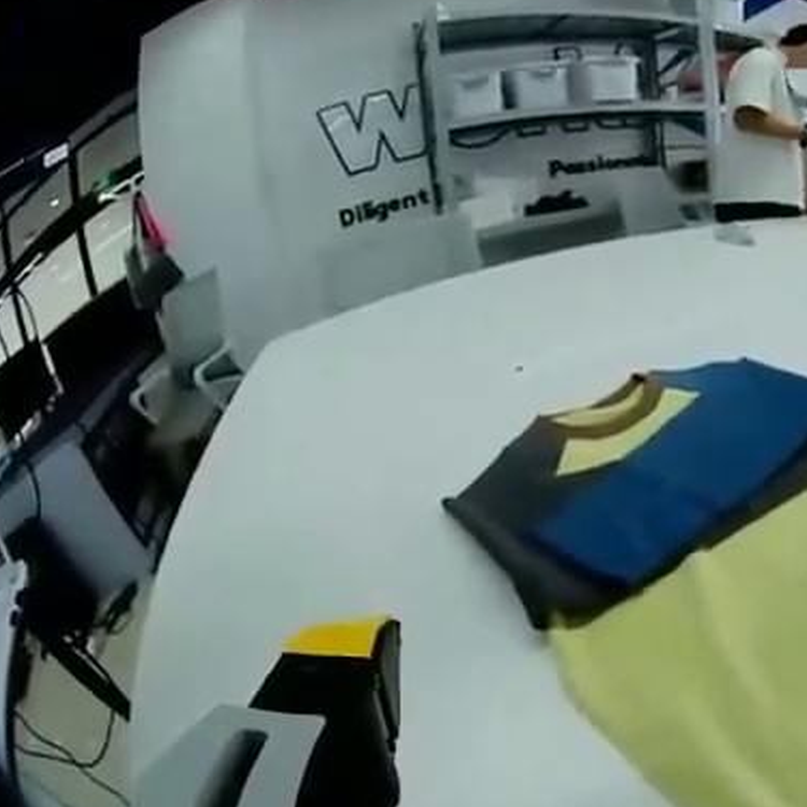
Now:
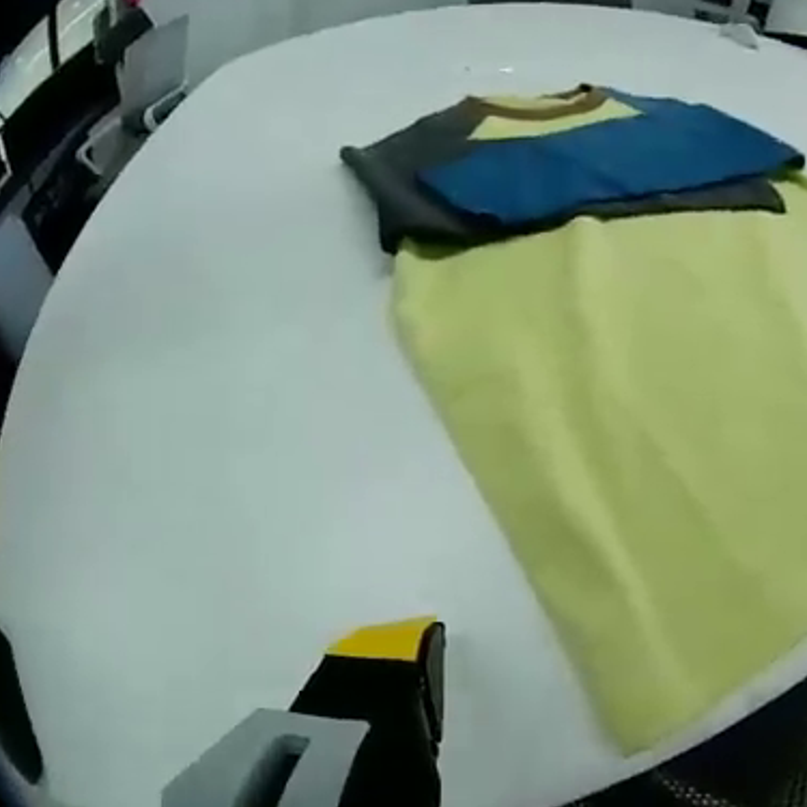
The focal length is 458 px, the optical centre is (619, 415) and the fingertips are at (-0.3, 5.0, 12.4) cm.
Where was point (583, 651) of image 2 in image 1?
out of view
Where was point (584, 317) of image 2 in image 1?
[725, 652]
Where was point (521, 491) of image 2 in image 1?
out of view
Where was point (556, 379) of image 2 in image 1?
[717, 715]
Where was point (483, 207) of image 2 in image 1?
[608, 567]
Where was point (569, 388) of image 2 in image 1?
[729, 719]
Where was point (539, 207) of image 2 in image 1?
[654, 553]
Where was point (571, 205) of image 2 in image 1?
[679, 542]
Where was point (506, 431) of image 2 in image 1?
[692, 767]
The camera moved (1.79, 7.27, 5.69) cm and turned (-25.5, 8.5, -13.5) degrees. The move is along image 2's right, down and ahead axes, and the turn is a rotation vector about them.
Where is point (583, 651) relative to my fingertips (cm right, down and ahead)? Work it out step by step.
Same point in image 1: out of view, so can't triangulate
Depth: about 13.5 cm
Right of the camera: about -1.2 cm
Down from the camera: about 7.7 cm
From the fingertips = (right, down, depth) - fingertips = (-1.2, 7.7, 13.5) - (-0.3, 5.0, 12.4) = (-0.9, 2.7, 1.1) cm
Is that point where the fingertips would close? no
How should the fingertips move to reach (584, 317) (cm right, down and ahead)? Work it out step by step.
Same point in image 1: (725, 652)
Lens distortion: too large to triangulate
Depth: about 20.5 cm
Right of the camera = (x - centre x) * depth / focal length = (584 - 619) * 20.5 / 458 = -1.6 cm
Down from the camera = (y - centre y) * depth / focal length = (317 - 415) * 20.5 / 458 = -4.4 cm
From the fingertips = (right, down, depth) - fingertips = (-1.6, -4.4, 20.5) - (-0.3, 5.0, 12.4) = (-1.3, -9.4, 8.1) cm
Is that point where the fingertips would close? no
